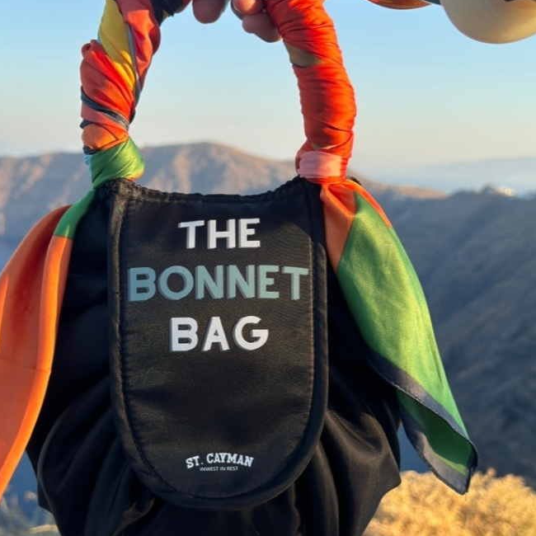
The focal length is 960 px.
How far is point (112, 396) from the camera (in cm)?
48.3
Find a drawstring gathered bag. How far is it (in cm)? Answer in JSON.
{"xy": [206, 324], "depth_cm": 48.9}
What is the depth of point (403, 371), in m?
0.493
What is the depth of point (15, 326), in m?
0.512
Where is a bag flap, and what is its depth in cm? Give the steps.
Position in the image: (218, 339)
Edges: (213, 195), (223, 507)
Size in pixels = √((223 − 213)² + (507 − 195)²) = 312 px
Actual size ≈ 15.8 cm
Depth = focal length × actual size / size in pixels = 960 × 15.8 / 312 = 48.6 cm
